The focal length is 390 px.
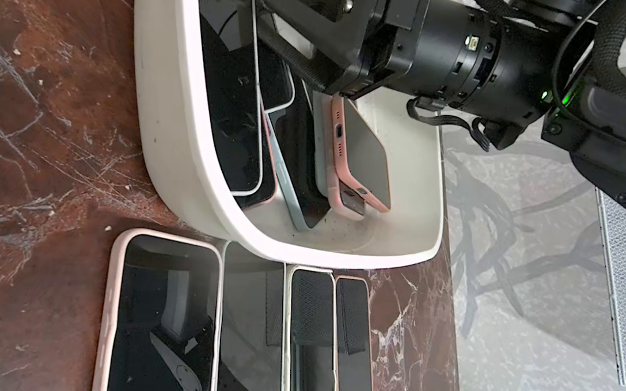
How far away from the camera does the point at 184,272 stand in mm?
223

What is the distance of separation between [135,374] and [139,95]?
5.58 inches

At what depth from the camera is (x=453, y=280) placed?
0.814 m

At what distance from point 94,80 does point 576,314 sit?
2.573 ft

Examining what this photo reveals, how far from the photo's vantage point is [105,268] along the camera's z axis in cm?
19.0

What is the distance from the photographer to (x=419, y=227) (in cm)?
43.5

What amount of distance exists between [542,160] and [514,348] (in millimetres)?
317

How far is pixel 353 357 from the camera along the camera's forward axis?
1.270 ft

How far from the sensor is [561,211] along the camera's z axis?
753 mm

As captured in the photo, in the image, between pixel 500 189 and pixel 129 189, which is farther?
pixel 500 189

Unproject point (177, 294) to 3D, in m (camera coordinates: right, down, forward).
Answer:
(-0.081, 0.055, 0.217)

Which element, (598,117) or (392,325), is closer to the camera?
(598,117)

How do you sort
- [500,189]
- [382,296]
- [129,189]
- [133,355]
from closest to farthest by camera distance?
[133,355]
[129,189]
[382,296]
[500,189]

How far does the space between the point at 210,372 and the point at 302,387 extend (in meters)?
0.104

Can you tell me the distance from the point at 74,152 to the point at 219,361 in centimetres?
14.7

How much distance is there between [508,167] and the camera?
0.806m

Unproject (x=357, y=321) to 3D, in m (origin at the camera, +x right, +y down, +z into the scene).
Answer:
(0.042, 0.120, 0.404)

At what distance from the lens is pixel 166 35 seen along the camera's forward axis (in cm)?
17.1

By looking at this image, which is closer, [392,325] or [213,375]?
[213,375]

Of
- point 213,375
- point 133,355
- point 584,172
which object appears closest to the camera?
point 133,355

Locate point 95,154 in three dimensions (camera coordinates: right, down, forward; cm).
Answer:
(-11.9, -2.1, 19.4)

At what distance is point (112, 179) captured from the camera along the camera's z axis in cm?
20.1

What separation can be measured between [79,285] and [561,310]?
76.8 cm
